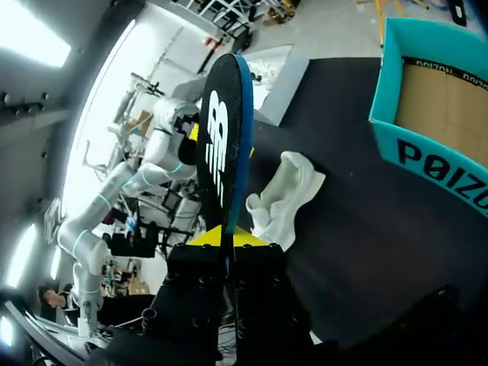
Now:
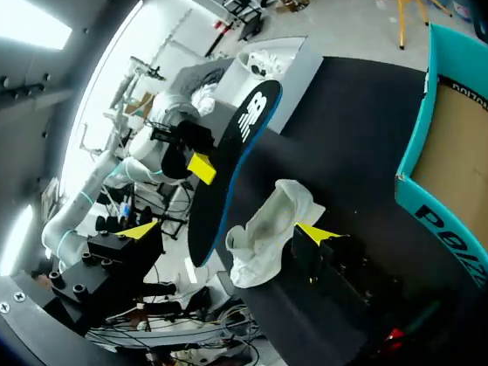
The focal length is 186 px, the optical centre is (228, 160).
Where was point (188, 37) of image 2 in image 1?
[180, 56]
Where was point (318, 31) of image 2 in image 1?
[304, 39]
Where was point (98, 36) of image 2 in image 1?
[93, 56]
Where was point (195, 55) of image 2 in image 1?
[187, 72]
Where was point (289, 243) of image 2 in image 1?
[299, 212]
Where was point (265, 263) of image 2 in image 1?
[281, 229]
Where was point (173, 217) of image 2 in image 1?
[179, 230]
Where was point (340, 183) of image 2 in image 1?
[334, 154]
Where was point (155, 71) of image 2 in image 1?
[155, 86]
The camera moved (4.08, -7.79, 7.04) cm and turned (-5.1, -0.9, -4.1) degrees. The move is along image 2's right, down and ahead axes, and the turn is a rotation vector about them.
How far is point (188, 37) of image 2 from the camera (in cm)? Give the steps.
Same point in image 1: (180, 56)
Lens distortion: too large to triangulate
Estimated depth ≈ 397.3 cm
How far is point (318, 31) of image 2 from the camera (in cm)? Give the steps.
Same point in image 1: (304, 39)
Lens distortion: too large to triangulate
Estimated depth ≈ 157.9 cm
